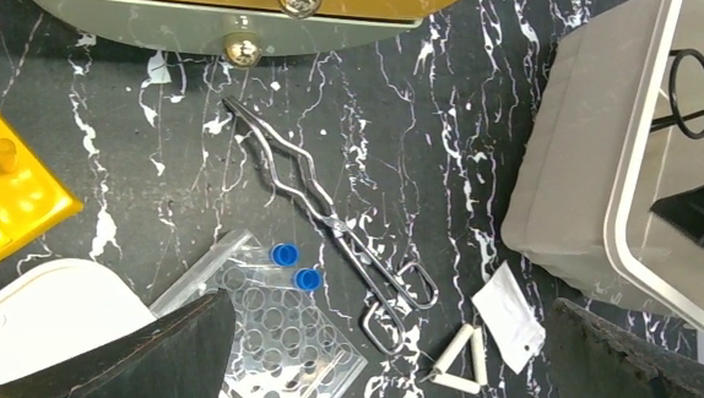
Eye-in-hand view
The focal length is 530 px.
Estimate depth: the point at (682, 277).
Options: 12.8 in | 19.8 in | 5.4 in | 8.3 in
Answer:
19.8 in
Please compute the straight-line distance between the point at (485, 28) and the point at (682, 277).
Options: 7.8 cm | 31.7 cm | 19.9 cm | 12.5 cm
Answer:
31.7 cm
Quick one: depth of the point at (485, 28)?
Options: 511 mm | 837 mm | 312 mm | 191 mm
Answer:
511 mm
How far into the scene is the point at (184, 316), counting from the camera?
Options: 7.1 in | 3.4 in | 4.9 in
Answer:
4.9 in
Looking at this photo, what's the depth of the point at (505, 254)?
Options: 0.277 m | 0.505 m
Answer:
0.505 m
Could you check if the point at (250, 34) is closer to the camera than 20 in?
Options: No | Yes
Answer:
Yes
